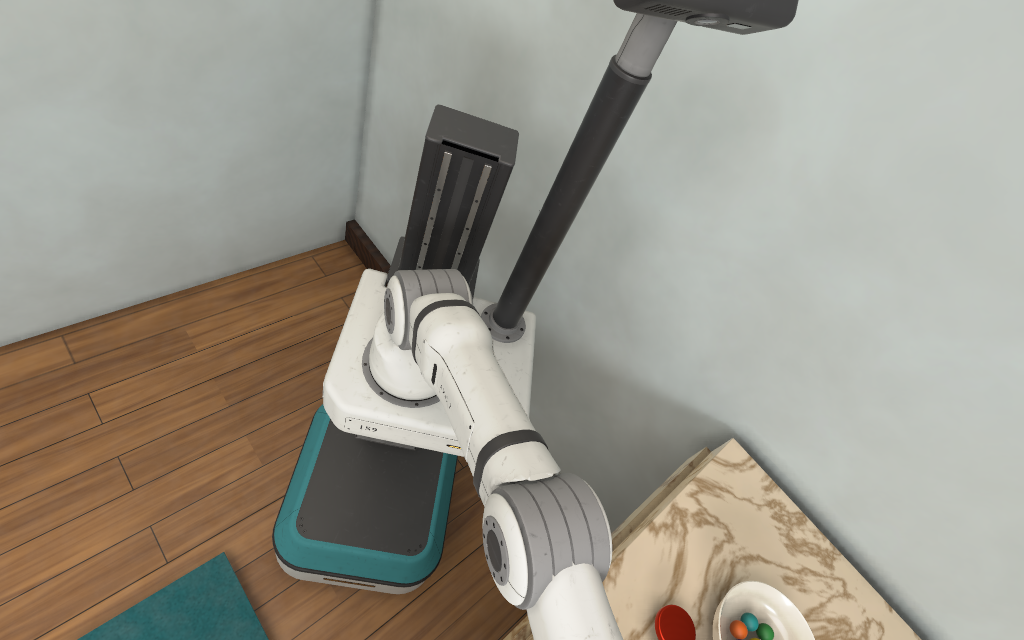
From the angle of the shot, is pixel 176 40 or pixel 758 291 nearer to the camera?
pixel 758 291

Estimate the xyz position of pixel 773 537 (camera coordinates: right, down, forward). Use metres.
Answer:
(0.508, 0.422, 1.007)

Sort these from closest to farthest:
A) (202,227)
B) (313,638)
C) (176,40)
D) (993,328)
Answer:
(993,328), (176,40), (313,638), (202,227)

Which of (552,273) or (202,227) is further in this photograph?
(202,227)

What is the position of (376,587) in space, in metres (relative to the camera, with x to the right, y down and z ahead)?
(-0.373, 0.736, 1.427)

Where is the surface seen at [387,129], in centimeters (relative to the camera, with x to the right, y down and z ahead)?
(-41.8, -64.0, 174.2)

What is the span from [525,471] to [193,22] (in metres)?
1.420

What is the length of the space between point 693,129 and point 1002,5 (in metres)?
0.424

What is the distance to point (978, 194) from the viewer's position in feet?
2.307

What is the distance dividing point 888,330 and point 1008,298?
154mm

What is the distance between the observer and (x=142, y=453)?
5.077ft

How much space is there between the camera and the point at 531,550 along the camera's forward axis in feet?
1.328

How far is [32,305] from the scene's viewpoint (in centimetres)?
156.2

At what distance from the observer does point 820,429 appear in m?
1.000

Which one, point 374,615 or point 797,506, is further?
point 374,615

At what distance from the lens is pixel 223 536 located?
58.56 inches

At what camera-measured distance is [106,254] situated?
159.0 centimetres

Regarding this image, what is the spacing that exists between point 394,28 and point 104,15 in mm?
688

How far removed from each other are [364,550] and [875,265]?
1278 millimetres

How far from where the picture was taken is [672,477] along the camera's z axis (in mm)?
1149

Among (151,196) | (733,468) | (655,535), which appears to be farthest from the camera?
(151,196)

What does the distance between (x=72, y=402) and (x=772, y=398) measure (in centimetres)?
193.2

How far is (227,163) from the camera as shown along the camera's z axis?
1.618m
